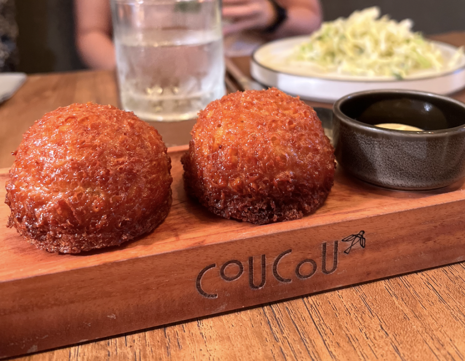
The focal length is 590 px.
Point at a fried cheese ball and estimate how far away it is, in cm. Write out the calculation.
Position in the image: (88, 179)
Edges: (7, 203), (168, 157)
Size in pixels = √((168 − 7)² + (203 − 157)²) = 167 px
Real size ≈ 6.4 cm
Depth = focal length × real size ÷ size in pixels = 590 × 6.4 ÷ 167 = 22.6 cm
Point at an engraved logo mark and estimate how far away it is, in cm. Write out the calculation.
Position in the image: (279, 275)
Edges: (195, 284), (364, 246)
Size in pixels = √((364 − 195)² + (284 − 246)²) = 173 px
Real size ≈ 6.7 cm
Depth = focal length × real size ÷ size in pixels = 590 × 6.7 ÷ 173 = 22.8 cm
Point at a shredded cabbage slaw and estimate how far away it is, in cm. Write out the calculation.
Position in the image: (370, 47)
Edges: (301, 44), (462, 53)
Size in pixels = √((462 − 301)² + (53 − 44)²) = 161 px
Real size ≈ 12.6 cm
Depth = focal length × real size ÷ size in pixels = 590 × 12.6 ÷ 161 = 46.2 cm
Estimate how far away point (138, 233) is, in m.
0.233
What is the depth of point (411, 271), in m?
0.248
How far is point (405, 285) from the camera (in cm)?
24.0
